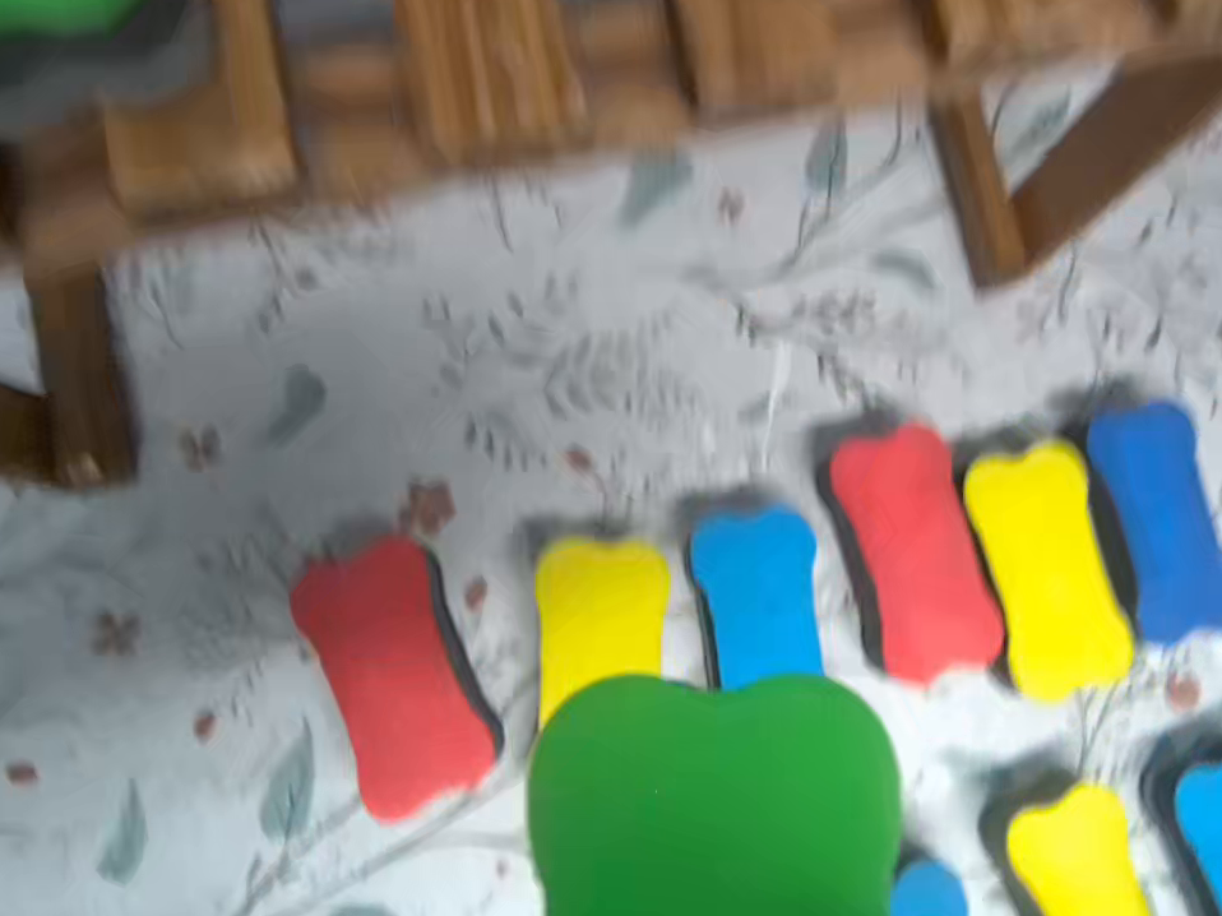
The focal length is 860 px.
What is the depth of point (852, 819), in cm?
8.9
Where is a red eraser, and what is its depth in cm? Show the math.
Location: (380, 633)
Endpoints: (351, 559), (441, 794)
Size in the image = sqrt((441 - 351)^2 + (794 - 559)^2) = 252 px
Real size: about 6.5 cm
Depth = focal length * real size / size in the image = 860 * 6.5 / 252 = 22.2 cm
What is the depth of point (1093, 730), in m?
0.272
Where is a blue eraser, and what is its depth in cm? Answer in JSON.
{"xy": [1189, 596], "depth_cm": 25.9}
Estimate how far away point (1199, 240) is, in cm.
29.7
